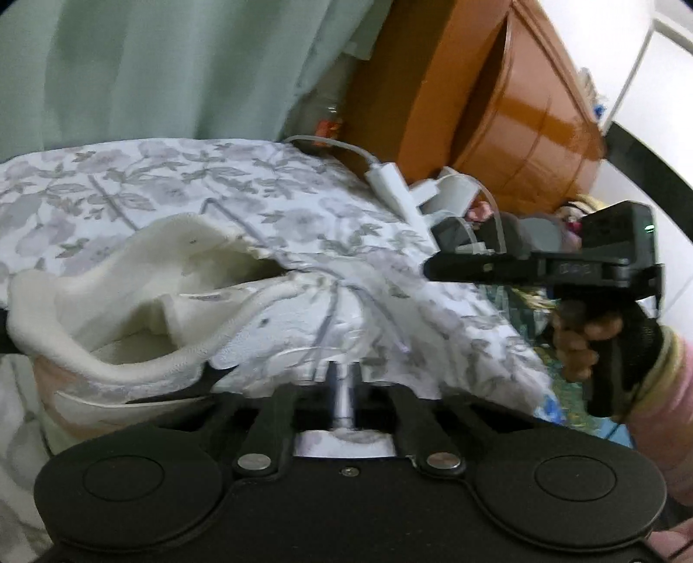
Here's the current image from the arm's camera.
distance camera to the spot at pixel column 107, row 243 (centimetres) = 22.4
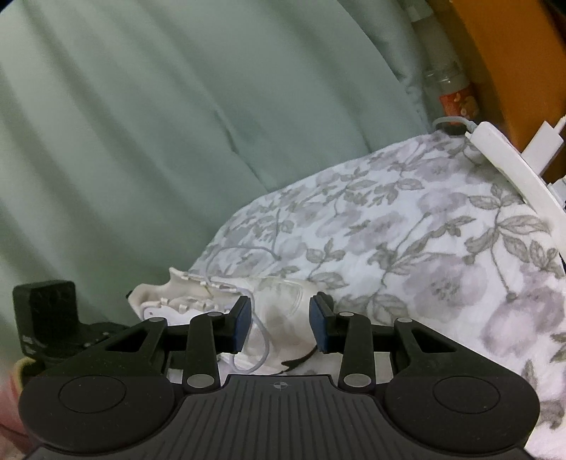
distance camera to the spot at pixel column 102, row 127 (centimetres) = 49.3
